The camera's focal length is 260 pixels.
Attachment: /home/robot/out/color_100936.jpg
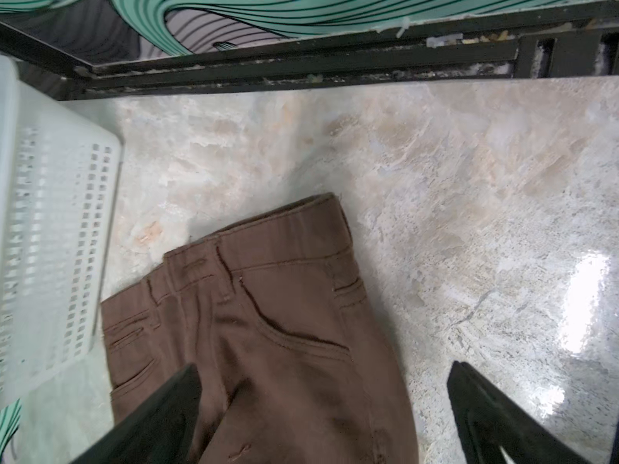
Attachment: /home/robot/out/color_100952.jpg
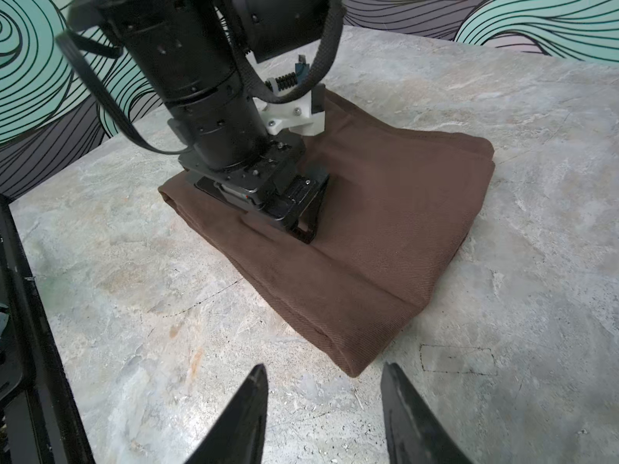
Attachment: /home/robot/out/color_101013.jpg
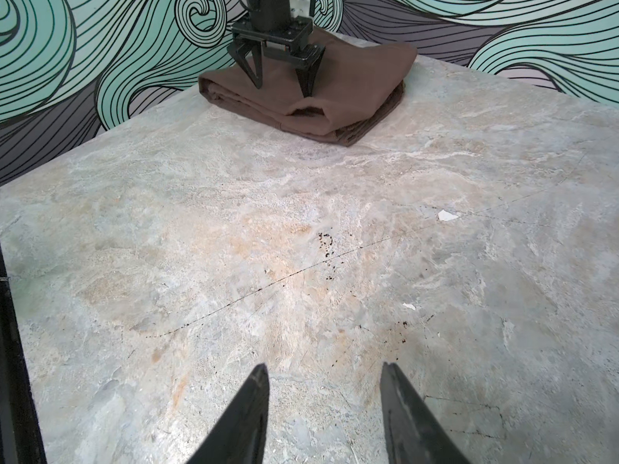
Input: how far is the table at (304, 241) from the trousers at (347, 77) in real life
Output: 12 inches or so.
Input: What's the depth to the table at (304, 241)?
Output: It's 12 inches away.
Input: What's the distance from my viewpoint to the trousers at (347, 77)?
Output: Roughly 17 inches.
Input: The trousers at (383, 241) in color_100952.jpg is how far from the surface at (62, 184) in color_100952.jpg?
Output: Close to 21 inches.
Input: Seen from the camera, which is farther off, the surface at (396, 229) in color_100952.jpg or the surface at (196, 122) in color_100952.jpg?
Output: The surface at (396, 229) in color_100952.jpg, it's more distant.
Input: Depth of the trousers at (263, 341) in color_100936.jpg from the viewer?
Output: I'd estimate 9 inches.
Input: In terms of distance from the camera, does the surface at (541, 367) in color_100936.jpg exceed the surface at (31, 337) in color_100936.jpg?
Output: No.
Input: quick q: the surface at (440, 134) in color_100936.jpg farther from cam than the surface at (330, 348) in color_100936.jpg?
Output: No.
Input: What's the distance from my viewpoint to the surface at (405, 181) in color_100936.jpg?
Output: I'd say 7 inches.
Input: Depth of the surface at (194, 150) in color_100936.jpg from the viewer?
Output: 11 inches, roughly.
